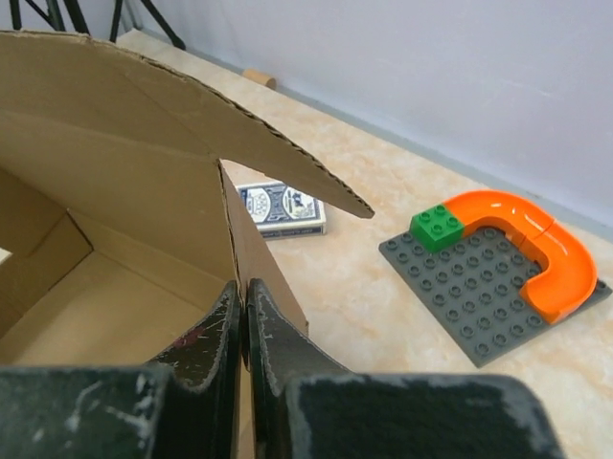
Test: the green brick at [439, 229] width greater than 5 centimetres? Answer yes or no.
no
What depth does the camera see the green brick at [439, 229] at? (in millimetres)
~356 millimetres
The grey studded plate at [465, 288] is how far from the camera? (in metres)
~0.339 metres
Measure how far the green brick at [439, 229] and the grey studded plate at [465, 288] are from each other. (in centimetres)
~5.4 centimetres
